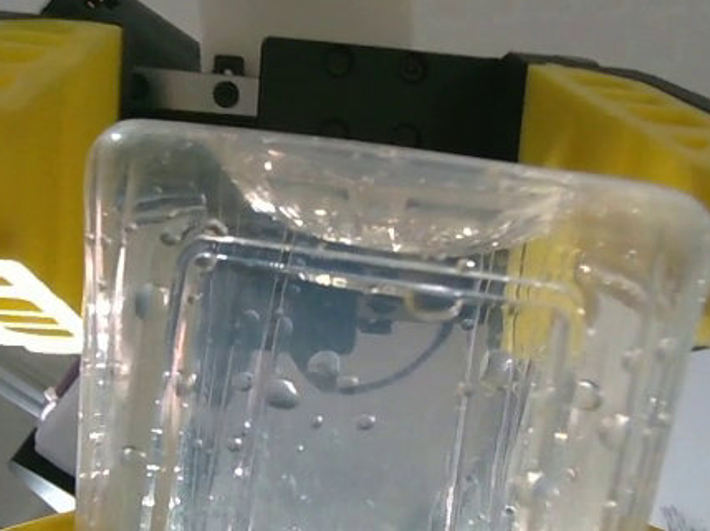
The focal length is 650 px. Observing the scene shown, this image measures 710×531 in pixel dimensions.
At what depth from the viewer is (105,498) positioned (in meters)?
0.06

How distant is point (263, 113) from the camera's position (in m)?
0.14

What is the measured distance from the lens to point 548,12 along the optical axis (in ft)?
2.09

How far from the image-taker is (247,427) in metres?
0.06

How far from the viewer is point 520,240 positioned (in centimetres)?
6.1

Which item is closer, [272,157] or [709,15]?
[272,157]

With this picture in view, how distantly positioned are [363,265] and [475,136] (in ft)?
0.29

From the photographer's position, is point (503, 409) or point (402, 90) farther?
point (402, 90)

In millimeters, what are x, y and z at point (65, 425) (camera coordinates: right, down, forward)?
(-173, 96, 377)

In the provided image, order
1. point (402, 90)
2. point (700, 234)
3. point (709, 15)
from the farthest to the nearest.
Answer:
point (709, 15), point (402, 90), point (700, 234)

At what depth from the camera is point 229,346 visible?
0.06 metres

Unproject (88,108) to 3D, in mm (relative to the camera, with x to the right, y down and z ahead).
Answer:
(-40, -23, 96)

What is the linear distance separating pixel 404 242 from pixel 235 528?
32mm

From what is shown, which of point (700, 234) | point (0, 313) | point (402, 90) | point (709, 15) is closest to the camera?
point (700, 234)

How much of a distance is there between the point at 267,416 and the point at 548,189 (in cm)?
3.4

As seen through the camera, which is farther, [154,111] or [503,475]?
[154,111]

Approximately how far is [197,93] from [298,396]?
0.330ft

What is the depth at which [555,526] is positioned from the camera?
0.205 feet

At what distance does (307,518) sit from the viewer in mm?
62

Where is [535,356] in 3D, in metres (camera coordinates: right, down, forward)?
(0.017, 0.009, 0.062)

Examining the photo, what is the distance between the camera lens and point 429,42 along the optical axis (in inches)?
25.15

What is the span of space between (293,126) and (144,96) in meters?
0.04
